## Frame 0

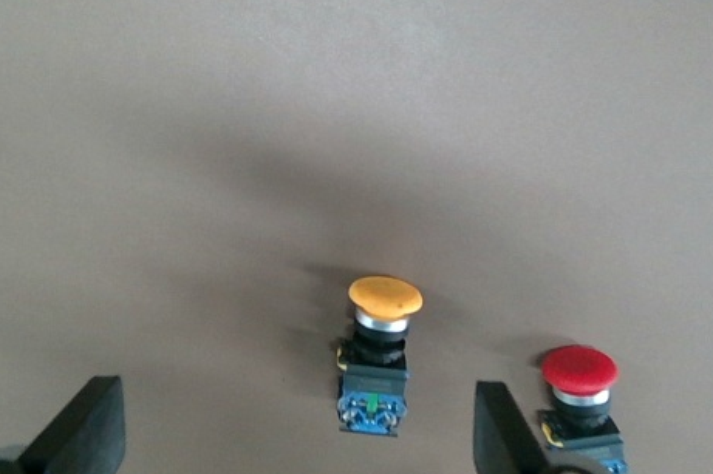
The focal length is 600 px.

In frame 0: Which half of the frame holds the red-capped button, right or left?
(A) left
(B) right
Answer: (B)
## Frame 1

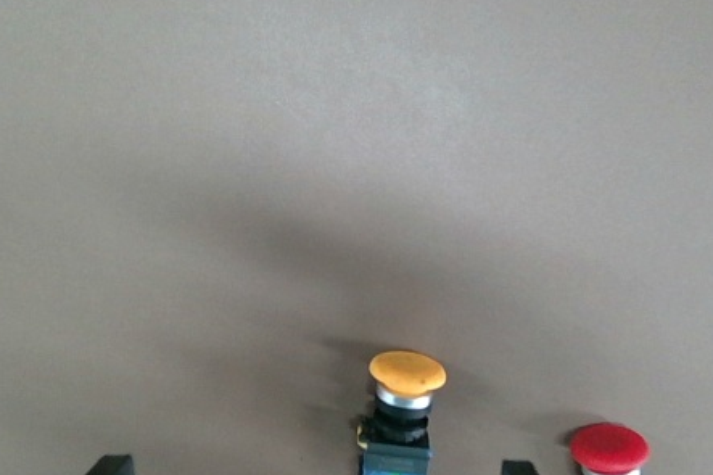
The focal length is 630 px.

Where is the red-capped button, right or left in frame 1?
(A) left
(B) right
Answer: (B)
